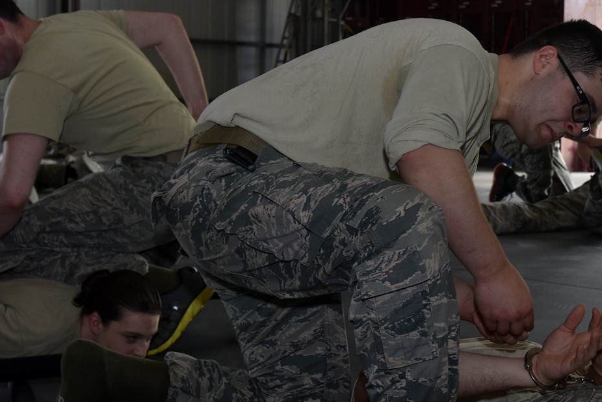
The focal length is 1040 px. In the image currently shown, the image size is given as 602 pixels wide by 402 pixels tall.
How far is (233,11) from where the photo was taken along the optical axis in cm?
1706

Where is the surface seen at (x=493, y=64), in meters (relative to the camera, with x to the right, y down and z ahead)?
(0.44, -0.31, 2.33)

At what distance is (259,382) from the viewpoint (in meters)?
2.71

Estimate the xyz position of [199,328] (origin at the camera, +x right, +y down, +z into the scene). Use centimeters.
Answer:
(-40, 51, 429)

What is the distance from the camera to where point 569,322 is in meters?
2.22

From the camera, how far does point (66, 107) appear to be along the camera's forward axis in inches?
143

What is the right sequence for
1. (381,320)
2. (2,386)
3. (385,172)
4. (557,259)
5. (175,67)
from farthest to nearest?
(557,259), (175,67), (2,386), (385,172), (381,320)

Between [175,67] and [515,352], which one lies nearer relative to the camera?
[515,352]

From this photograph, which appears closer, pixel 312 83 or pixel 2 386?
pixel 312 83

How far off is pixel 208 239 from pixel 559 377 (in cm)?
84

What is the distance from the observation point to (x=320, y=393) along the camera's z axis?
2.67 m

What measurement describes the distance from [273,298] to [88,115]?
147cm

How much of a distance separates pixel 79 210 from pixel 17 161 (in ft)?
1.72

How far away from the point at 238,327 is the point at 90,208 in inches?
52.6

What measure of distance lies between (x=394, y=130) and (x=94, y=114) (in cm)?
198

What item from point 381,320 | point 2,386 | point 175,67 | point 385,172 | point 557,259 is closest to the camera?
point 381,320

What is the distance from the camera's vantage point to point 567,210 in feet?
22.3

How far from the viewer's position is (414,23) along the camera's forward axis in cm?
237

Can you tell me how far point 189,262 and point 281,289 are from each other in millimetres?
2527

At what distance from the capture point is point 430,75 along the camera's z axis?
216cm

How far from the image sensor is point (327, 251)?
2.25 m

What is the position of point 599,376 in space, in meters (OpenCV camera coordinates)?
(0.68, 0.40, 2.36)
